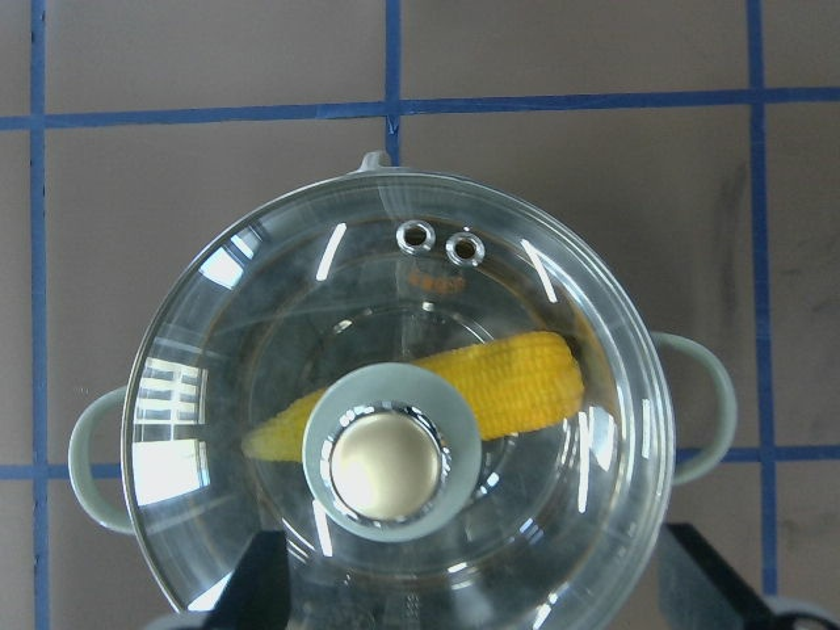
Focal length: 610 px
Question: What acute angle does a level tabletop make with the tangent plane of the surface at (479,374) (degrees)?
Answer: 27

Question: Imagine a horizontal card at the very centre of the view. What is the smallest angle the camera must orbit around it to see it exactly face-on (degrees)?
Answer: 3

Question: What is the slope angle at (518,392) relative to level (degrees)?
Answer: 2

